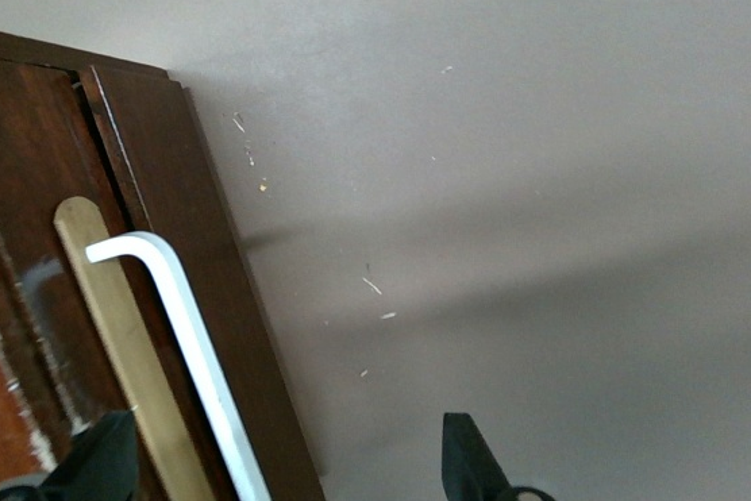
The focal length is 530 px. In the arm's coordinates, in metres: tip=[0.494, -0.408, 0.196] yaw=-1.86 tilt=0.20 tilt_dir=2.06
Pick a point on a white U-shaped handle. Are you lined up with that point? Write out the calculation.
White U-shaped handle: pixel (149, 247)
Going straight down, the gripper lands at: (349, 251)
Error right in the image ~ -0.064 m
Error up in the image ~ 0.044 m
Image right, in the arm's axes = (cos(yaw), sin(yaw)) = (cos(-1.86), sin(-1.86)) = (-0.285, -0.958)
Image up, in the arm's axes = (-sin(yaw), cos(yaw)) = (0.958, -0.285)
Move = error right * image right + error up * image up = -0.064 * (-0.285, -0.958) + 0.044 * (0.958, -0.285) = (0.060, 0.049) m
Goal = tip + move = (0.494, -0.408) + (0.060, 0.049) = (0.554, -0.359) m
Length of the move = sqrt(0.060**2 + 0.049**2) = 0.077 m
Lined up (within 0.02 m)? 0.077 >= 0.02, so no
